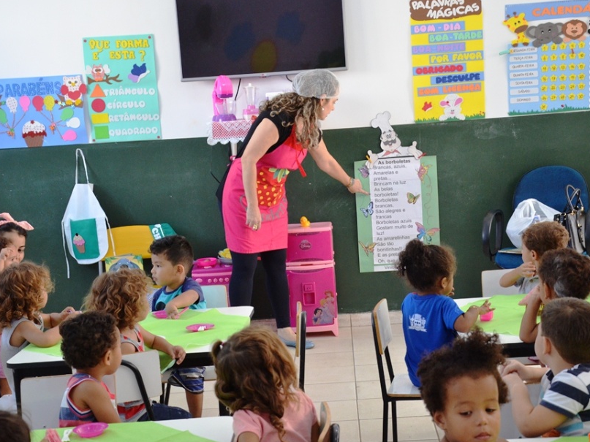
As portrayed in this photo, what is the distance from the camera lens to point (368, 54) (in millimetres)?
4975

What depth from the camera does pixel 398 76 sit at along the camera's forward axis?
4995 millimetres

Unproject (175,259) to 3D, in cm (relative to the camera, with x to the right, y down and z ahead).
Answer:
(-53, 17, 339)

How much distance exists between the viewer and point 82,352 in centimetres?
225

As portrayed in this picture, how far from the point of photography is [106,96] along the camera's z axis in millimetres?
5021

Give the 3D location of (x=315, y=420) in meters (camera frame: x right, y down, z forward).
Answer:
(0.05, 0.53, 2.02)

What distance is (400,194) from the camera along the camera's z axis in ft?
16.7

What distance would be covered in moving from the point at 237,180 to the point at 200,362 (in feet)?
6.13

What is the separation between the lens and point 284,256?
181 inches

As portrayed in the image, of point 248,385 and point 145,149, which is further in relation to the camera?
point 145,149

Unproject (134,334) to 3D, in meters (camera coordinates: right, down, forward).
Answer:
(-0.58, 0.41, 2.76)

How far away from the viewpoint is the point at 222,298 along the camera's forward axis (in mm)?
3615

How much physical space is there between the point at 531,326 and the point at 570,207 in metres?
2.43

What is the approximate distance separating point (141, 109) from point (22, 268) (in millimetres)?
2255

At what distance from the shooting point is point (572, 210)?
15.1ft

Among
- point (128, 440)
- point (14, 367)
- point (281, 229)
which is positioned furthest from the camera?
point (281, 229)

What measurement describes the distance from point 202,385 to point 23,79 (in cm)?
284

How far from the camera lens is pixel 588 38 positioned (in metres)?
4.89

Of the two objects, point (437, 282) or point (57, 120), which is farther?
point (57, 120)

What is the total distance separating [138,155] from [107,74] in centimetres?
56

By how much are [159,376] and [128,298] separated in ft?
1.43

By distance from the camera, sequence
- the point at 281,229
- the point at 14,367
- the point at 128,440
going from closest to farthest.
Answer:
the point at 128,440
the point at 14,367
the point at 281,229

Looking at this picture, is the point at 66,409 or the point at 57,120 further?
the point at 57,120
